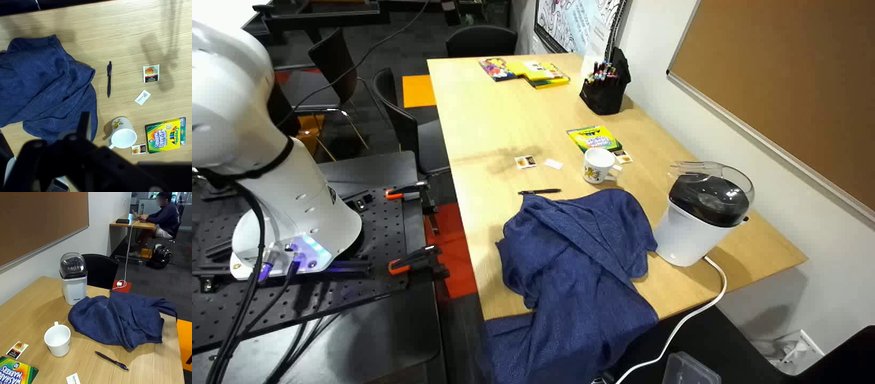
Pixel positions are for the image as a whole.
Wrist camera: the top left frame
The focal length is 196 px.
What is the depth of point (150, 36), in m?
0.631
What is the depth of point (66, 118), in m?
0.683
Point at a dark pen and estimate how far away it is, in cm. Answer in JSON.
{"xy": [109, 79], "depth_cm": 68.8}
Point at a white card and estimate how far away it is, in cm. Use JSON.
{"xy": [142, 97], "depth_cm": 75.2}
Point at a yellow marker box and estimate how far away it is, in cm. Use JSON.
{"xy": [165, 135], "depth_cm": 86.8}
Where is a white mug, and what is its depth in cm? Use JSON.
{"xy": [124, 138], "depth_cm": 74.4}
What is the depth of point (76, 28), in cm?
59.1
